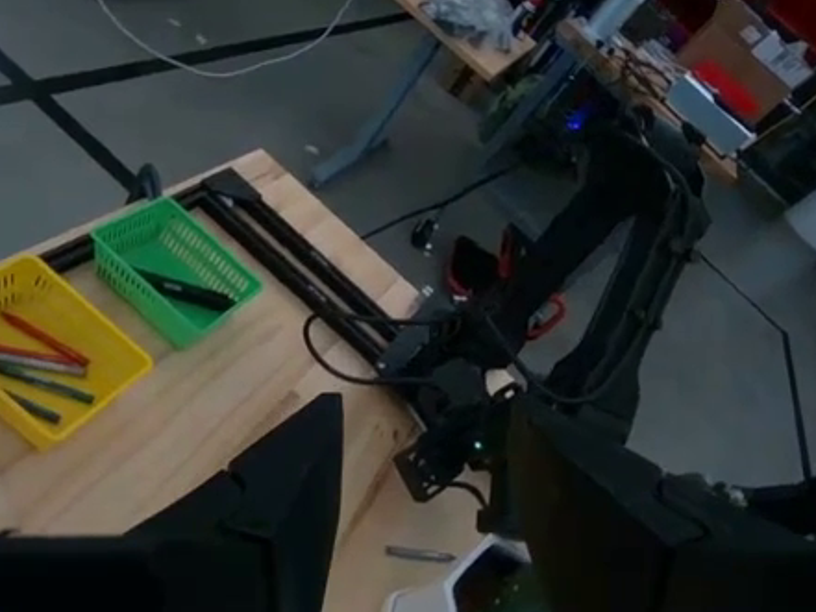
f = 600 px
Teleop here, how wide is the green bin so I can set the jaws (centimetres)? Approximately 15.5 cm
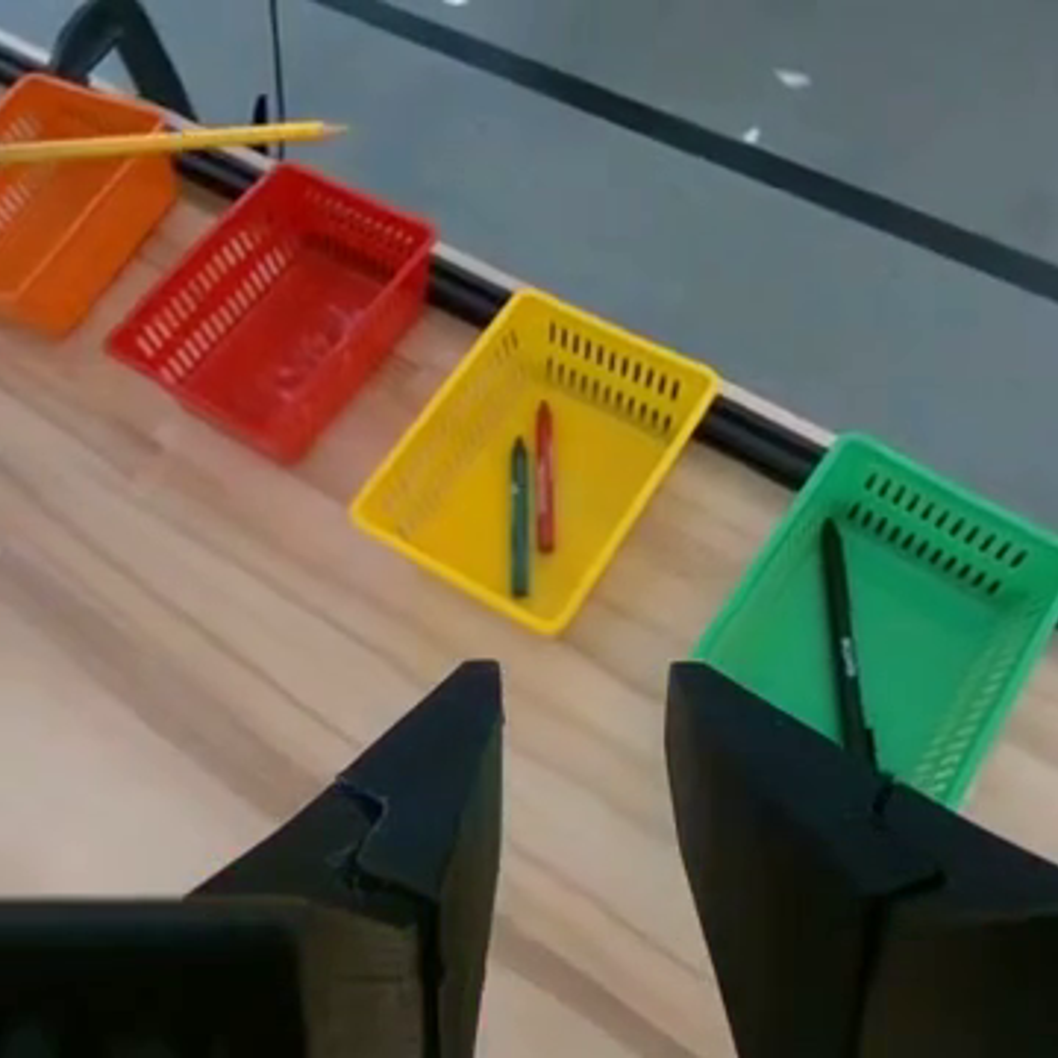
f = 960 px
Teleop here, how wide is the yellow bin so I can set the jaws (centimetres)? Approximately 11.7 cm
